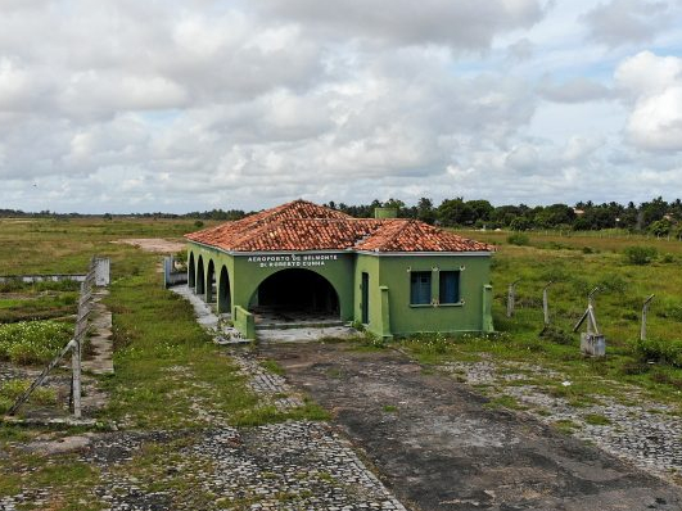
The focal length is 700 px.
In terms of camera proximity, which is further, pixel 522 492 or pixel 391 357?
pixel 391 357

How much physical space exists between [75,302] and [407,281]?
16.1m

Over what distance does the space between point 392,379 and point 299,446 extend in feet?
17.0

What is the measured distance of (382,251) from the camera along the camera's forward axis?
69.7 feet

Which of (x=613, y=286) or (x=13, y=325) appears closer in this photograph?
(x=13, y=325)

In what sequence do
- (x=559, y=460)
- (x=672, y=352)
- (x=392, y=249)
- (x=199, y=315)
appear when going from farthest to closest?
(x=199, y=315), (x=392, y=249), (x=672, y=352), (x=559, y=460)

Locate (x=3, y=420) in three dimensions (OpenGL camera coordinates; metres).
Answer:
(-5.90, -2.89, -12.03)

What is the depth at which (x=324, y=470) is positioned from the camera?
1039 centimetres

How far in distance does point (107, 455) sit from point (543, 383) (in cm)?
977

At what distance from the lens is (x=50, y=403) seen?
1346 centimetres

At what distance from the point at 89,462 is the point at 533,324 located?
1739 cm

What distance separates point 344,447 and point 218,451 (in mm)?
2032

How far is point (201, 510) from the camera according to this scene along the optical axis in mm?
8904

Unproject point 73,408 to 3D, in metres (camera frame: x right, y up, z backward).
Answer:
(-4.94, -2.84, -12.78)

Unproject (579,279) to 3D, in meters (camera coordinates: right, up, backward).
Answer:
(11.83, -1.18, -35.31)

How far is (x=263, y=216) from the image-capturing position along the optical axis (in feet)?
90.8

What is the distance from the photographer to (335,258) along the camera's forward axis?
23.2 m

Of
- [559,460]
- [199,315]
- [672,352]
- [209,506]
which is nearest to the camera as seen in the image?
[209,506]

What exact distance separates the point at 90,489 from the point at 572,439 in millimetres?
7801

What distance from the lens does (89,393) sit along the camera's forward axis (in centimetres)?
1437

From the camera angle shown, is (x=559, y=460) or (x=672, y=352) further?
(x=672, y=352)

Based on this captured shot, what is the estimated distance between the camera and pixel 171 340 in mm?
20372

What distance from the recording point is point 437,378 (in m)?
16.5
